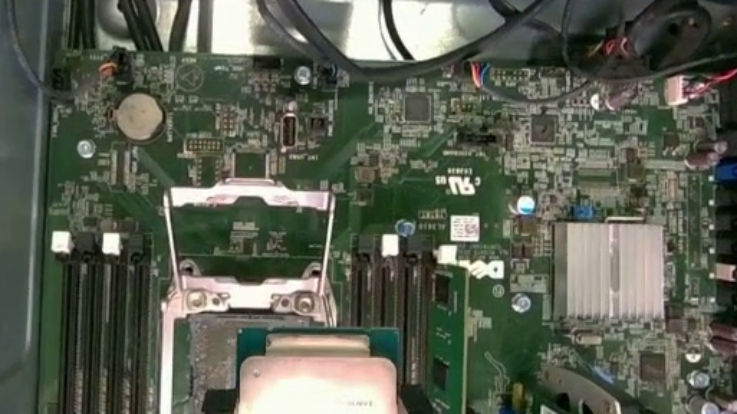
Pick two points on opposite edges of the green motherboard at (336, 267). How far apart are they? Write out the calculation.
Physical size: about 29.9 cm
Edges: (44, 260), (712, 277)
Size in pixels = sqrt((712 - 44)^2 + (277 - 260)^2) = 668 px
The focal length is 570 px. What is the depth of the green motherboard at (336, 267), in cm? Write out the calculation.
Depth = focal length * physical size / size in pixels = 570 * 29.9 / 668 = 25.5 cm
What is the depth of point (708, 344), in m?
0.26
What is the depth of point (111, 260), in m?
0.24
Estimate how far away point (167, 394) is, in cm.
24.4
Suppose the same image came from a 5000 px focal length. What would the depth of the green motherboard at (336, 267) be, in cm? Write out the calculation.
Depth = focal length * physical size / size in pixels = 5000 * 29.9 / 668 = 223.8 cm
